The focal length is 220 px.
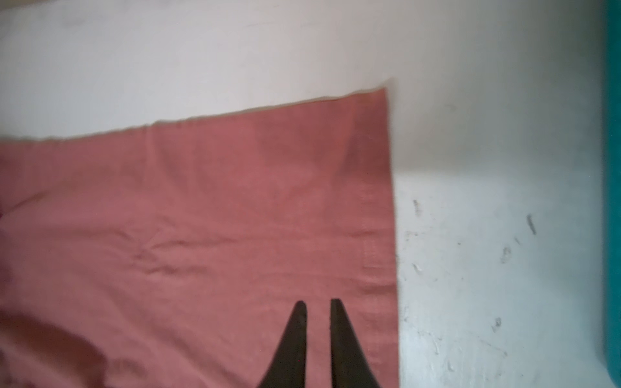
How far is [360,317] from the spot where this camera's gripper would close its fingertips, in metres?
0.089

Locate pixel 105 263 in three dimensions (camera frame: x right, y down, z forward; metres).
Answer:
(-0.210, 0.068, 0.214)

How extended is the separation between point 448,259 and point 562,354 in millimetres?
87

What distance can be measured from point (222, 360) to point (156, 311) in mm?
77

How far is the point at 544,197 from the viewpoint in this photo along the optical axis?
0.138 meters

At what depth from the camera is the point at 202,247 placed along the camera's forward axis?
19.0 cm

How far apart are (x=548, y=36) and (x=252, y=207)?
0.226 meters

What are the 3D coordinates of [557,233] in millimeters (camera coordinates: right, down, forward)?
(153, 27, 137)

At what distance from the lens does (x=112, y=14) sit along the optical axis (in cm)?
19.9

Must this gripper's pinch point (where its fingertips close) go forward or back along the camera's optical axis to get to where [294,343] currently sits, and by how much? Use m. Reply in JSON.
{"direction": "back", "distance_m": 0.026}

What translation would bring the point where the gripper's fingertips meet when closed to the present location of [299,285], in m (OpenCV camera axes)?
(-0.013, 0.022, 0.080)

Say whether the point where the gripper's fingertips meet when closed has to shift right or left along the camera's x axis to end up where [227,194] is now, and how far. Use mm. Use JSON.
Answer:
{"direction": "left", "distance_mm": 75}

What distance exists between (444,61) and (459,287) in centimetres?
14.6

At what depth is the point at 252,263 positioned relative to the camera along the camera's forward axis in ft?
0.595

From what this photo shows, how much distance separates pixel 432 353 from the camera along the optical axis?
0.511ft

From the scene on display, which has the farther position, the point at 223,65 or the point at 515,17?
the point at 223,65

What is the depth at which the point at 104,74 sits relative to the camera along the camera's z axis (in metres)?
0.204

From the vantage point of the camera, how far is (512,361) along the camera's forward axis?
0.146 metres

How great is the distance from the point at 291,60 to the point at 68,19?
0.233 meters

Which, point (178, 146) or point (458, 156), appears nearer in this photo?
point (458, 156)

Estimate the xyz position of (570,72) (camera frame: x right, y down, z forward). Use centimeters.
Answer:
(15.5, -6.7, 13.2)

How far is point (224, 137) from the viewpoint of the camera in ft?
0.596

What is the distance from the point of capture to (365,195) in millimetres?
160

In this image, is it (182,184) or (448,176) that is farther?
(182,184)

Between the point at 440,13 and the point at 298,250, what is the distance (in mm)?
186
